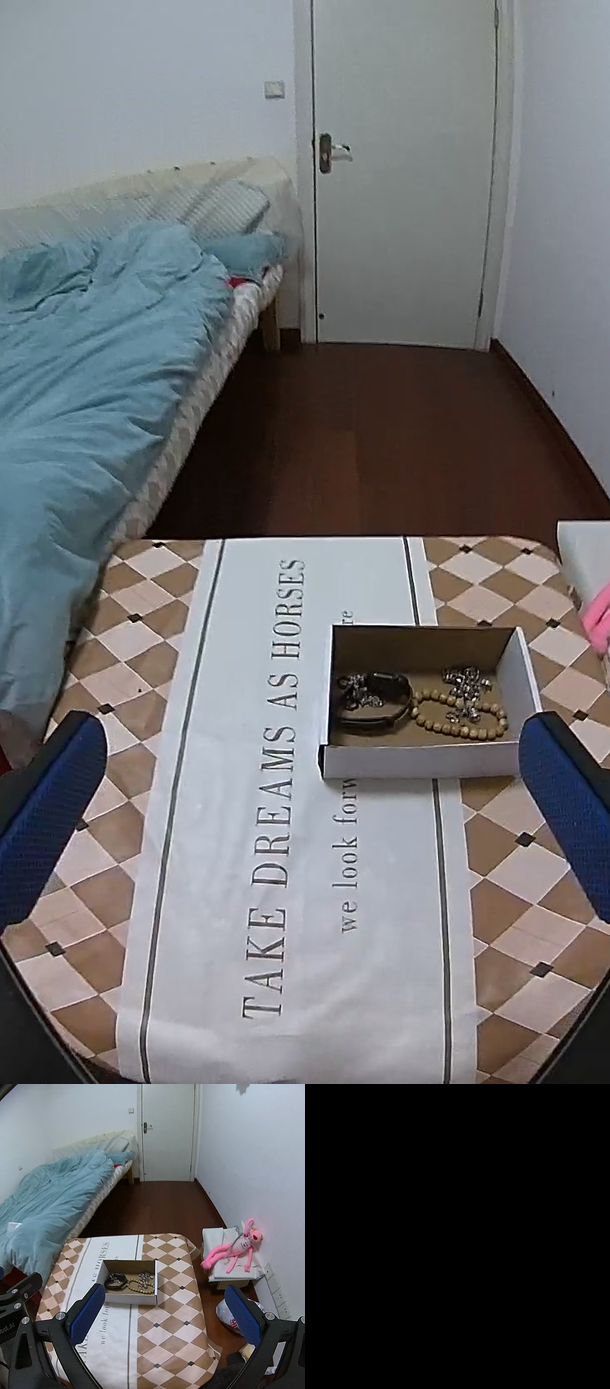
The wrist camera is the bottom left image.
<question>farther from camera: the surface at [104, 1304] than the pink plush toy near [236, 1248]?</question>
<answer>no</answer>
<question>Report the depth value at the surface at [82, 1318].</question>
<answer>7.0 centimetres</answer>
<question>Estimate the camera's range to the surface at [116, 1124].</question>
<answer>166.7 centimetres</answer>
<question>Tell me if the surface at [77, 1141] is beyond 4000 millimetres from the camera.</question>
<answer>no</answer>
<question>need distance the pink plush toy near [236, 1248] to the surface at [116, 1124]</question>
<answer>226.8 centimetres</answer>
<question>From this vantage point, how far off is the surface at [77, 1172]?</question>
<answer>128.5 centimetres</answer>
